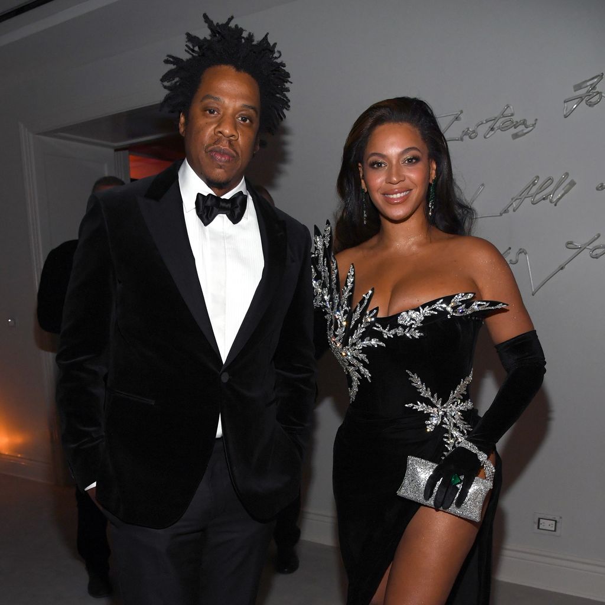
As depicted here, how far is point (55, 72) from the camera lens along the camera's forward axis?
4.95 m

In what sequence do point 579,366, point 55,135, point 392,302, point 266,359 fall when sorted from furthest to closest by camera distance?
point 55,135 > point 579,366 > point 392,302 > point 266,359

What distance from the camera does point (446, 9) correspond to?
3.28 m

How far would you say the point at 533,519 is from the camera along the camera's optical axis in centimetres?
325

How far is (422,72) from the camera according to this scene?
336cm

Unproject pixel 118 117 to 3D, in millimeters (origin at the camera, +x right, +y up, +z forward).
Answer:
(-1323, 1331, 4648)

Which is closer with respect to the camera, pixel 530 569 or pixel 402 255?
pixel 402 255

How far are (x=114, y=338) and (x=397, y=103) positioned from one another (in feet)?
4.06

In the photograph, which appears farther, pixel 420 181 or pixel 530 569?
pixel 530 569

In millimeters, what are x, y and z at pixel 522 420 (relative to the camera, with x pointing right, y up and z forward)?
(1100, -589, 3232)

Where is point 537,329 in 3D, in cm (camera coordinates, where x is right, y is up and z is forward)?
(116, -14, 320)

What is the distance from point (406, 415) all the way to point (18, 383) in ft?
14.0

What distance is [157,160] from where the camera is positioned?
28.3 ft

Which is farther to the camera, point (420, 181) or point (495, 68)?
point (495, 68)

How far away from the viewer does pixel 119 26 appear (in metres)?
4.18

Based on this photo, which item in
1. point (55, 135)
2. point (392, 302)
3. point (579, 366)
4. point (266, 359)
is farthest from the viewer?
point (55, 135)

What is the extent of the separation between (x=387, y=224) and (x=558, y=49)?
56.8 inches

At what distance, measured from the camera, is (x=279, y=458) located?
6.10 ft

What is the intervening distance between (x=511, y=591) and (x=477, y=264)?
1962 millimetres

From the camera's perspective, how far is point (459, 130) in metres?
3.29

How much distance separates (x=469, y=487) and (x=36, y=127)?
4.44m

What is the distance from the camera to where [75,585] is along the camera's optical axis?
3.39 meters

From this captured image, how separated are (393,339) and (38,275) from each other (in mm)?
3845
